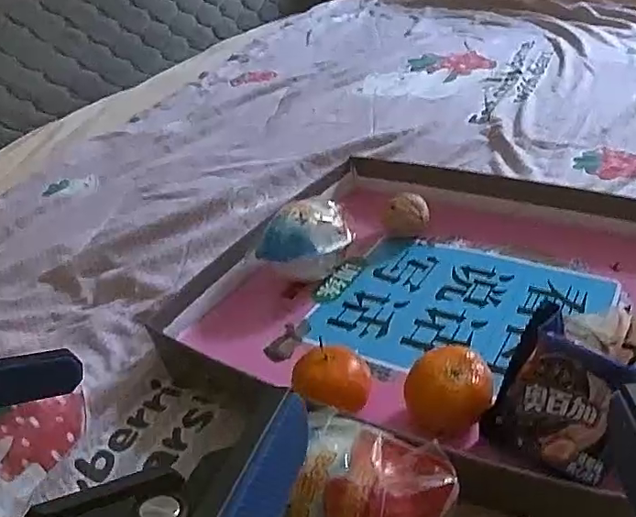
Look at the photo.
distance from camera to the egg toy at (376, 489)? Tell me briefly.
The camera is 0.185 meters from the egg toy at (376, 489).
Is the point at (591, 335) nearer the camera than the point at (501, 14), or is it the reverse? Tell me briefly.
The point at (591, 335) sits closer.
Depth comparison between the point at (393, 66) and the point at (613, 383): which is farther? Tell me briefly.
the point at (393, 66)
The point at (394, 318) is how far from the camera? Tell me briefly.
The point at (394, 318) sits about 0.325 meters away.
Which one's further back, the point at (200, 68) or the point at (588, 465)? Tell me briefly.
The point at (200, 68) is more distant.
